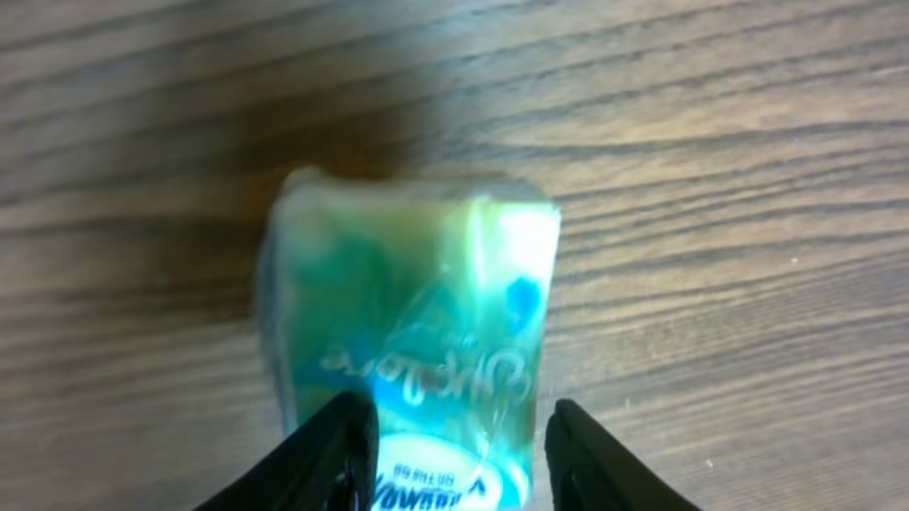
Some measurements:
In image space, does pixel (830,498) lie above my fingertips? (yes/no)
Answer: no
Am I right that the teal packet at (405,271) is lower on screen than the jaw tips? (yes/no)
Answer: no
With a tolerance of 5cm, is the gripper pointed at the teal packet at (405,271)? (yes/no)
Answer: yes
